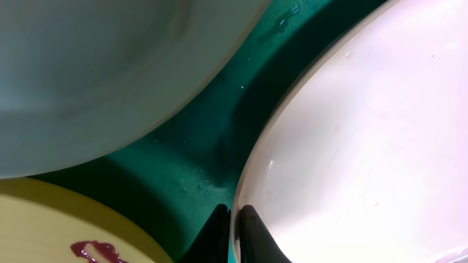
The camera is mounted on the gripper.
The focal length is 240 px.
**Question:** Distance the end effector must still advance to draw level with the white plate at (x=366, y=139)? Tell me briefly.
**Answer:** About 20 mm, forward only.

**Question:** For the hand to aim right at the aqua plate at (x=102, y=66), up or down according to its camera? Tell me briefly.
**Answer:** Up.

**Question:** how much sideways and how much vertical for the gripper to target the tray at (x=197, y=158)
Tell me briefly.
**Answer:** 14 mm to the left and 20 mm up.

**Question:** Move the end effector until it points at the white plate at (x=366, y=139) — how far in each direction, sideways and vertical? Reply in plain English.
**Answer:** Needs 58 mm to the right and 24 mm up to point at the white plate at (x=366, y=139).

**Question:** How far must the end effector move forward until its tips are level with the aqua plate at (x=102, y=66)? Tell me briefly.
**Answer:** 6 mm more.

**Question:** Estimate how much forward motion is left before the fingertips draw level with the tray at (x=197, y=158). Tell me briefly.
**Answer:** 12 mm forward.

